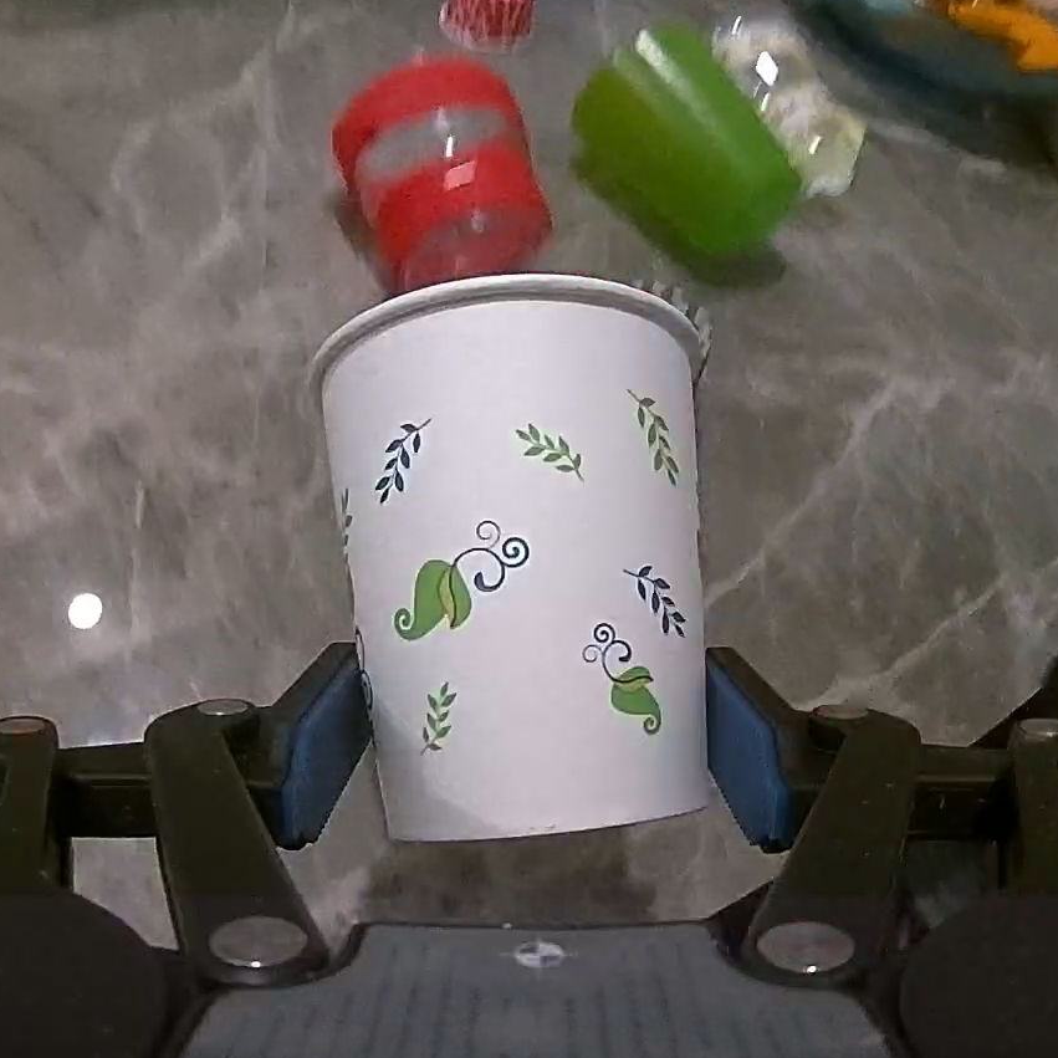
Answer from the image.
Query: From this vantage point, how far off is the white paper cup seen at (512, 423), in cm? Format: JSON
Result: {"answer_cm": 12.7}
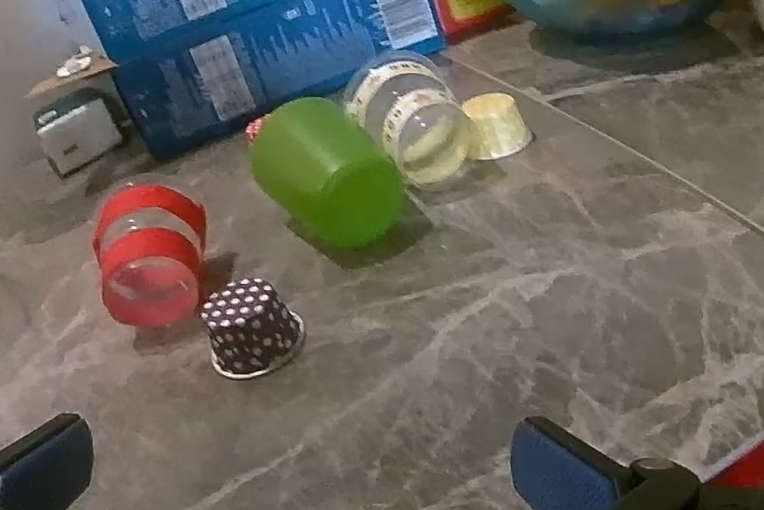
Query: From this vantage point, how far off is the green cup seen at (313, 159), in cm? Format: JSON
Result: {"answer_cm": 36.1}
